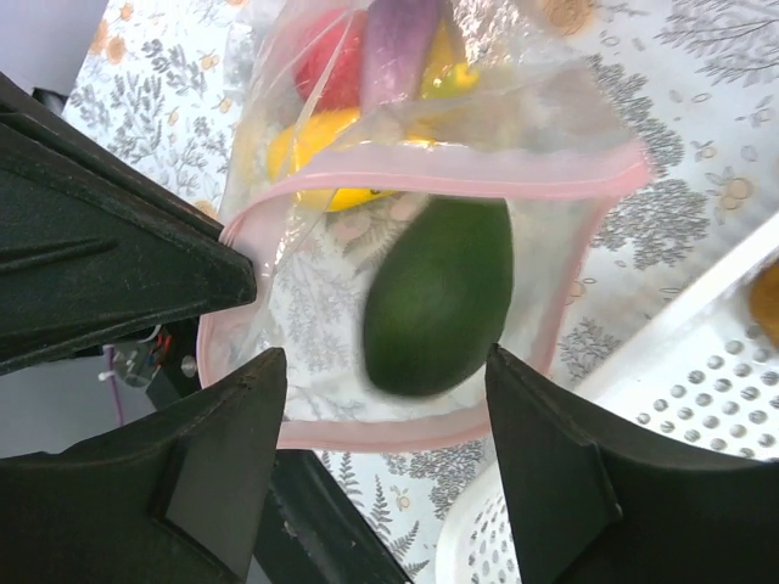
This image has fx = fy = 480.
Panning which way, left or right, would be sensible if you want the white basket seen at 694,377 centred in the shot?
right
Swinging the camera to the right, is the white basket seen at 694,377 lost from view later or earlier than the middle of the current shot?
later
